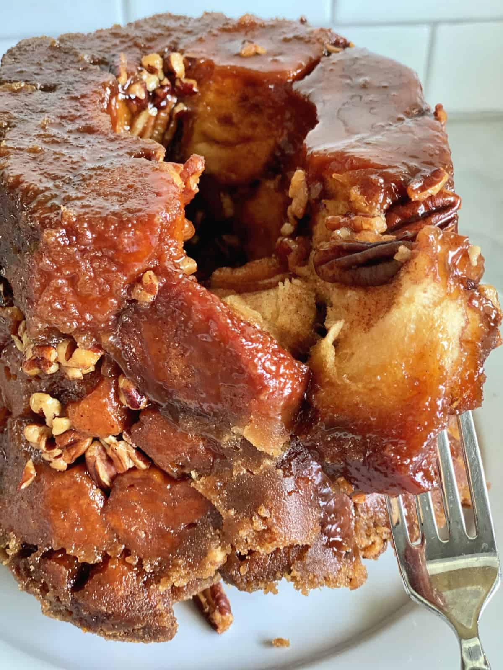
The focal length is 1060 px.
Q: The chopped pecan seen at column 358, row 262 to the fork tine seen at column 476, row 478, how far? [cm]
A: 9.1 cm
Q: Give me the longest visible dimension of the chopped pecan seen at column 358, row 262. [cm]
A: 2.5 cm
Q: Now determine: the fork tine seen at column 476, row 478 or the chopped pecan seen at column 358, row 262, which is farther from the camera?
A: the fork tine
